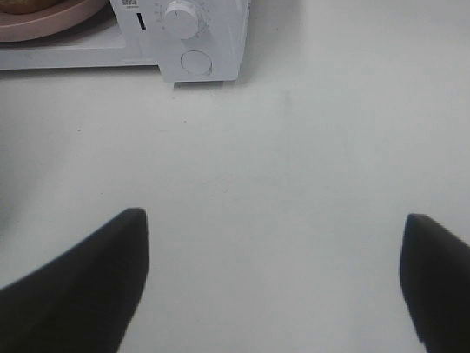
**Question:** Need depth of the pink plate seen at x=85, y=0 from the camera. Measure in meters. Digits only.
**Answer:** 0.547

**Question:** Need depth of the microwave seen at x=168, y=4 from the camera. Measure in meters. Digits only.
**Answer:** 0.445

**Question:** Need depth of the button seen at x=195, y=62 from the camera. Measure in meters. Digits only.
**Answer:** 0.499

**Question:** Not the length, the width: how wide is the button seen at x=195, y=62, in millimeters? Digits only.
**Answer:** 34

